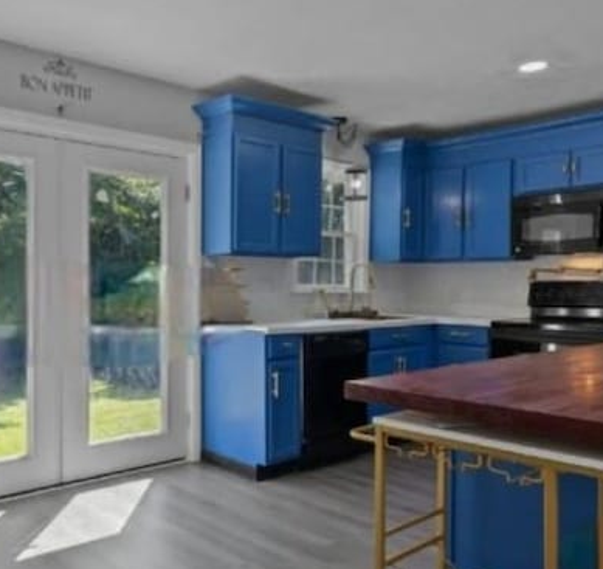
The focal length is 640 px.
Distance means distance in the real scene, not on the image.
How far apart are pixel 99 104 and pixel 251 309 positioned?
1729 millimetres

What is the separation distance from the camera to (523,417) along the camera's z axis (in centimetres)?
128

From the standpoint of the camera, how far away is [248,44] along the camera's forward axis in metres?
3.30

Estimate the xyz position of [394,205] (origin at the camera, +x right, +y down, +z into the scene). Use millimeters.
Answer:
(733, -636, 5299)

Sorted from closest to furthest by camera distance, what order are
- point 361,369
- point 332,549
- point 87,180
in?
point 332,549, point 87,180, point 361,369

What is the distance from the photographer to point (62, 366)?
340cm

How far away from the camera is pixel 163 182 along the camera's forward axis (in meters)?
3.90

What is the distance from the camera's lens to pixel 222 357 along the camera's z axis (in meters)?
4.04

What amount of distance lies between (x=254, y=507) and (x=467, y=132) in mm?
3635

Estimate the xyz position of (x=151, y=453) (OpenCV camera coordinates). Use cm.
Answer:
(-93, 104, 387)

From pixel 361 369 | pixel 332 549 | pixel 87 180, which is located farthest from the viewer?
pixel 361 369

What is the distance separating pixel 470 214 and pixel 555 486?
4161 millimetres

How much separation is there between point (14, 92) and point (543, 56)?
2834mm

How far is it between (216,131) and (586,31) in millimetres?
2054

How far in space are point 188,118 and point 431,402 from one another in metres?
3.08

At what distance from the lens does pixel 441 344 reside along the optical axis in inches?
199

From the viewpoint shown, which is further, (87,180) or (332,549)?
(87,180)

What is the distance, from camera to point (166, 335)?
3.93m

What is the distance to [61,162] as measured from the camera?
3388 mm

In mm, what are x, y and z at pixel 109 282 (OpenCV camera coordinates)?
(-1115, -9, 3612)

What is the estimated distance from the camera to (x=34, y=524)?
2.91 meters
